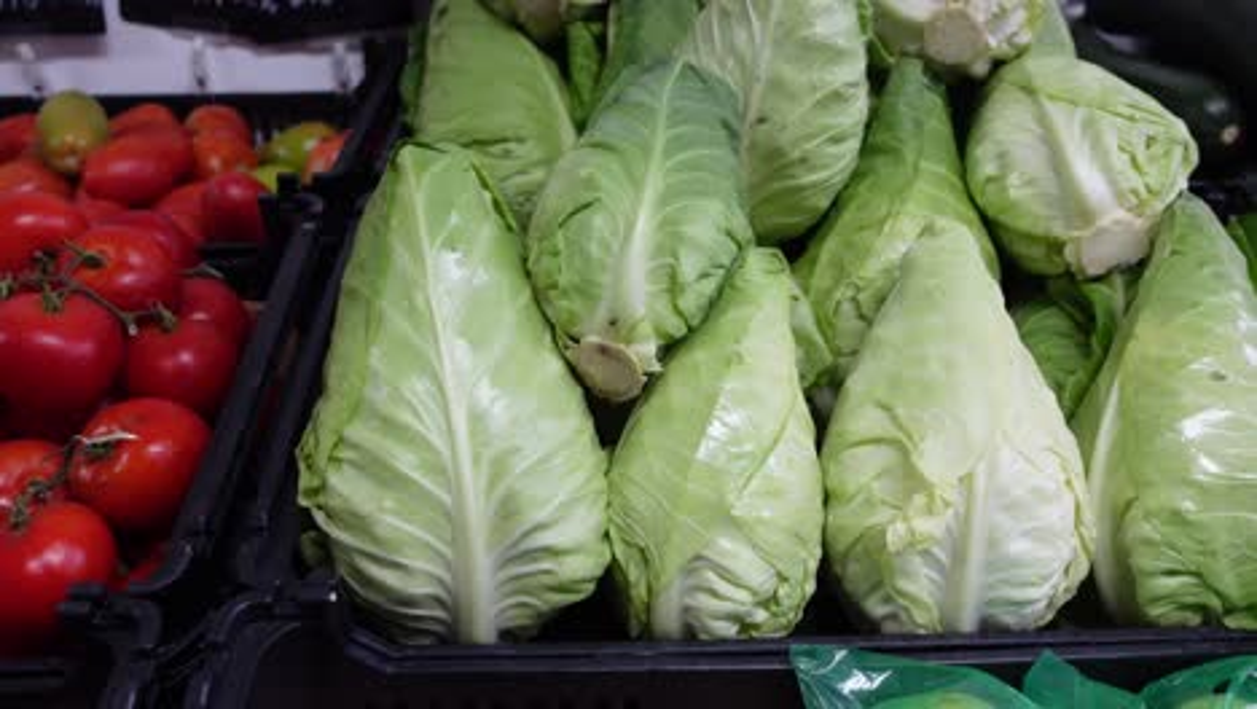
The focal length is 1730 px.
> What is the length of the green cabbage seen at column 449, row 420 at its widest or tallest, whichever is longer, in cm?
21.9
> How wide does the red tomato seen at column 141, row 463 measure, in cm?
6.5
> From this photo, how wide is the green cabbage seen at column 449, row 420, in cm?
12.4
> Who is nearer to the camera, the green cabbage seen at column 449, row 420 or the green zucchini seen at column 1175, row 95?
green cabbage
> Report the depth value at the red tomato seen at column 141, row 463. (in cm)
83.1
